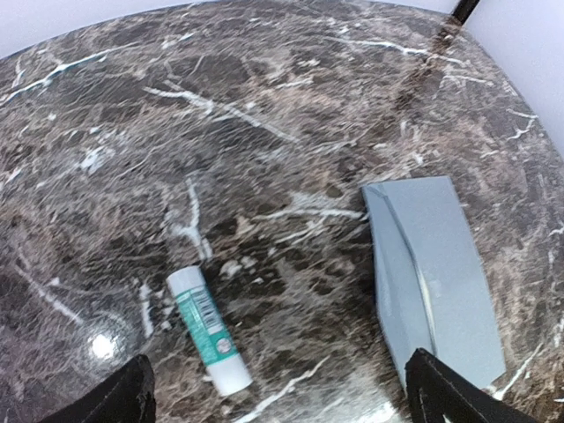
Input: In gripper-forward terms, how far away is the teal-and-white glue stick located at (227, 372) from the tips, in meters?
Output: 0.055 m.
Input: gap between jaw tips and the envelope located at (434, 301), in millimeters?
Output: 201 mm.
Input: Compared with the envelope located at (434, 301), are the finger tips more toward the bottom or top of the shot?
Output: Bottom.
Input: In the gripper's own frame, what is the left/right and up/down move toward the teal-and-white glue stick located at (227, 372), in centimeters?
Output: 3.3 cm to the left, 7.7 cm down.
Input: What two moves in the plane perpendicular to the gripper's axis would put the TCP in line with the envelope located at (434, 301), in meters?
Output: 0.138 m to the right, 0.081 m down.
